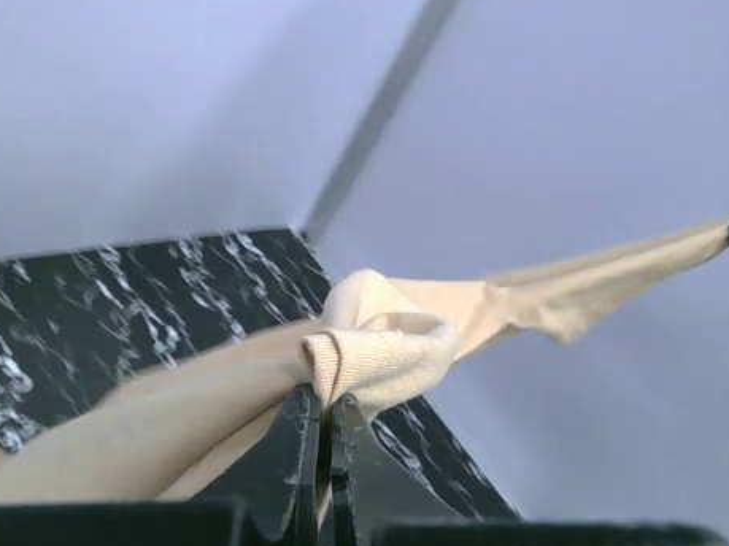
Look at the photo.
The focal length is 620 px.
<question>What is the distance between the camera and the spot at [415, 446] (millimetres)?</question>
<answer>~954 mm</answer>
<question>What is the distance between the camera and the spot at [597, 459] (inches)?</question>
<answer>~35.9 in</answer>
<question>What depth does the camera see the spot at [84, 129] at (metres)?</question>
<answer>~0.757 m</answer>
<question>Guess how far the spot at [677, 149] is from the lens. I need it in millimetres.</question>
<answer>~801 mm</answer>
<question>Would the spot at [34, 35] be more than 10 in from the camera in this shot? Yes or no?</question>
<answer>yes</answer>
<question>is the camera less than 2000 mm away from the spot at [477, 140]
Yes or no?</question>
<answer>yes</answer>
